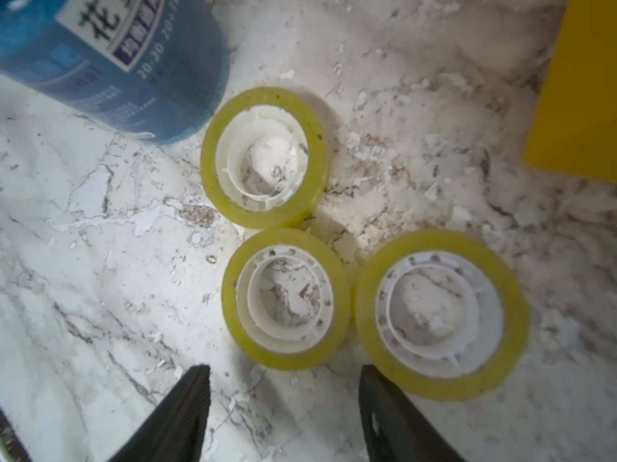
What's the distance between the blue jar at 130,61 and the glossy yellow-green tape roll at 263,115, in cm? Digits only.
4

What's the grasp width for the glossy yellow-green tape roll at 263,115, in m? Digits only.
0.05

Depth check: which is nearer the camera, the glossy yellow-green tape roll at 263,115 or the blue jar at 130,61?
blue jar

